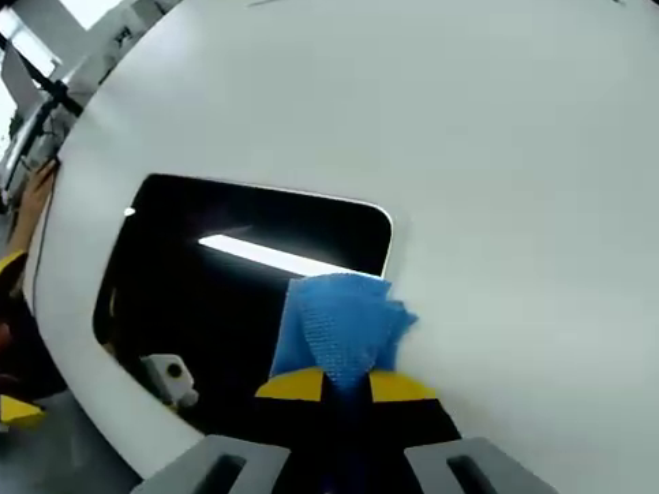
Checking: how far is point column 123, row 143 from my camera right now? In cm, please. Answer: About 27.4 centimetres.
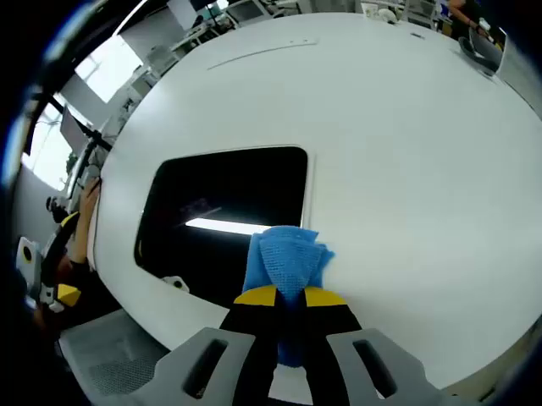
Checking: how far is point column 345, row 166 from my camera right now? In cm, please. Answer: About 15.1 centimetres.
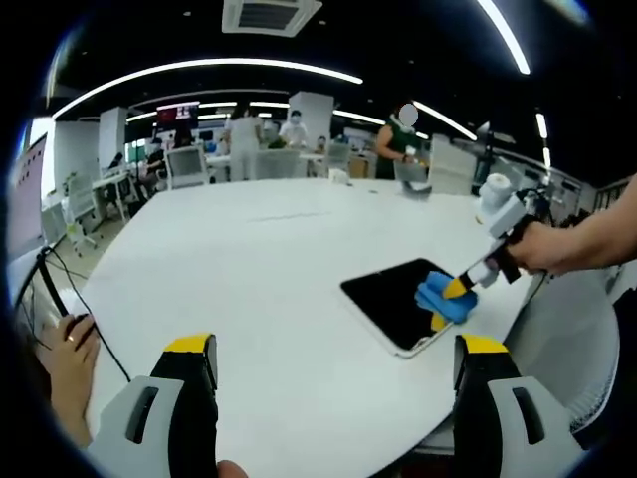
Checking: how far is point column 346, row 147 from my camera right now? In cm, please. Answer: About 311.3 centimetres.
